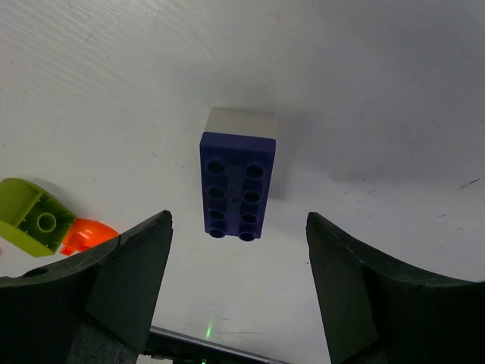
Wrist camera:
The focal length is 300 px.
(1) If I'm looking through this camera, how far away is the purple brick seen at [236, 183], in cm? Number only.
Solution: 13.3
